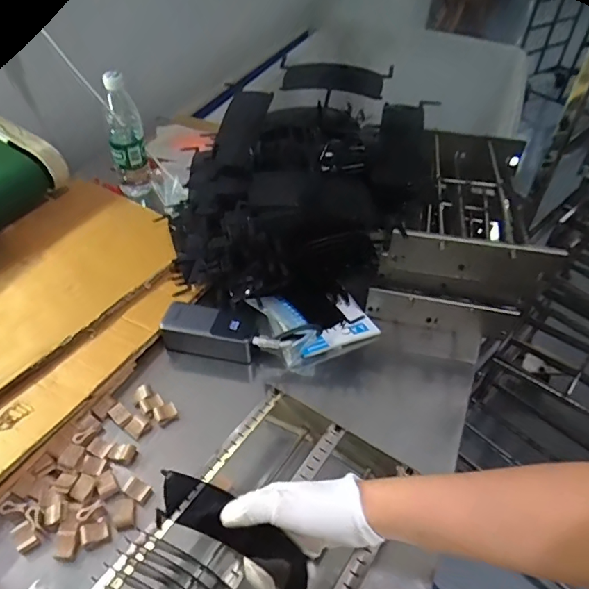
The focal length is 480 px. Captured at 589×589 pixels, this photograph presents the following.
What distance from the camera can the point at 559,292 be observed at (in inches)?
39.96

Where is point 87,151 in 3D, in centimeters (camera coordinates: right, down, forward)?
(-50.5, -35.0, 117.4)

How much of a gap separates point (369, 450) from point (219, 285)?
34.5cm

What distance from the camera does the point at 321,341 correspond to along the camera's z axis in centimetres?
67.8

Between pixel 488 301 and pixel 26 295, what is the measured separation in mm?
680

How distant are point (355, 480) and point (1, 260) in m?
0.687

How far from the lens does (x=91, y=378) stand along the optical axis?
0.622 m

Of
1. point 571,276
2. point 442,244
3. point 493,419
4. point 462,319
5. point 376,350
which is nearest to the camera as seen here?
point 442,244

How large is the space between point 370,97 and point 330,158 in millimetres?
109

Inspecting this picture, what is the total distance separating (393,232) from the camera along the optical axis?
604 mm

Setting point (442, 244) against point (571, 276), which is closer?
point (442, 244)

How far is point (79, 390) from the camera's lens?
0.607 metres

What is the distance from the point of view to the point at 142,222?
2.736 feet

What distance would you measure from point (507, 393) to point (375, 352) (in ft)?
1.994

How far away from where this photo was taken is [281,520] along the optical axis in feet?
1.207

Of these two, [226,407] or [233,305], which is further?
[233,305]

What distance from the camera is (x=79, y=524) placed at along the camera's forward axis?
50.6 centimetres

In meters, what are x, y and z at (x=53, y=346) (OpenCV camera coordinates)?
(-0.327, 0.070, 0.652)

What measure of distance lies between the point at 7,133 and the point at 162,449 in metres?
0.623

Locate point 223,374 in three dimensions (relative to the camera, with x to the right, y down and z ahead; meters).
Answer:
(-0.104, 0.117, 0.701)

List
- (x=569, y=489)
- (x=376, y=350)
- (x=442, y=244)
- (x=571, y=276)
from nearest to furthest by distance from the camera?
(x=569, y=489), (x=442, y=244), (x=376, y=350), (x=571, y=276)

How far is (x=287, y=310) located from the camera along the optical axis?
0.716 m
